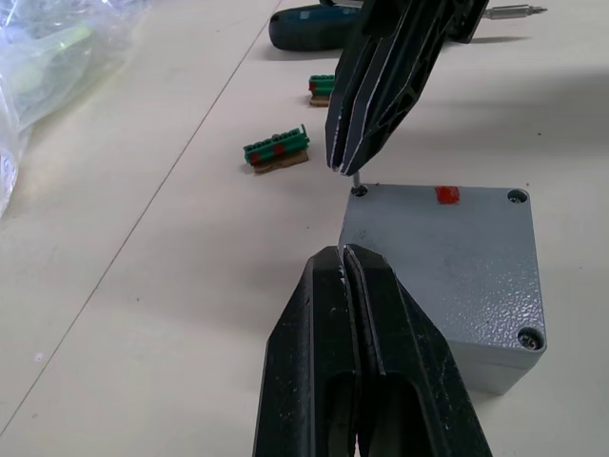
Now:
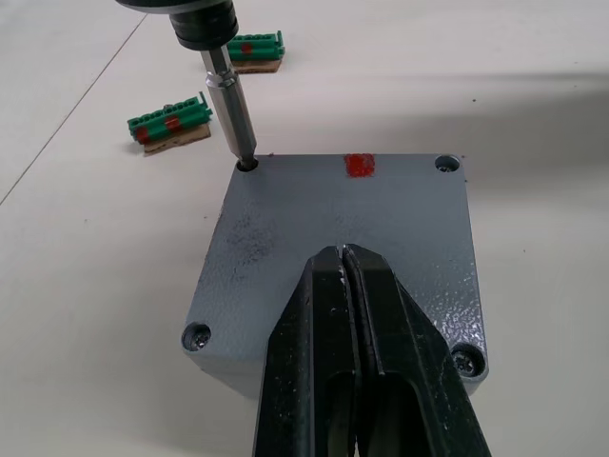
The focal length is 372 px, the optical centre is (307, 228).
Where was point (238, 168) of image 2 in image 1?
[352, 193]
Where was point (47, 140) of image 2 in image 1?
[175, 160]
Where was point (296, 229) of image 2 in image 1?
[402, 242]
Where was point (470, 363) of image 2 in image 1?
[533, 342]
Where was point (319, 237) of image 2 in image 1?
[419, 248]
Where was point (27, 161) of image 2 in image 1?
[161, 177]
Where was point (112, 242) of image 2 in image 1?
[234, 245]
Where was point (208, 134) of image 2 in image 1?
[306, 159]
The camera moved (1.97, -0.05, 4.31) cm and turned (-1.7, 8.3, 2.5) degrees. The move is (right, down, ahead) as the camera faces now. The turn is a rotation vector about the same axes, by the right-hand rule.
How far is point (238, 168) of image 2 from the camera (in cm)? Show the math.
Same point in image 1: (352, 193)
Lens distortion: small
Corrected for the turn = (352, 193) rotated by (1.7, -8.3, -2.5) degrees = (296, 181)
Disparity in x = 296 - 238 = 58 px
Pixels from centre = 296 - 307 = -11 px
Depth = (focal length * move right - pixels from centre * move ahead) / disparity = (372 * 1.97 - (-11) * 4.31) / 58 = (732.84 - (-47.41)) / 58 = 780.25 / 58 = 13.5 cm
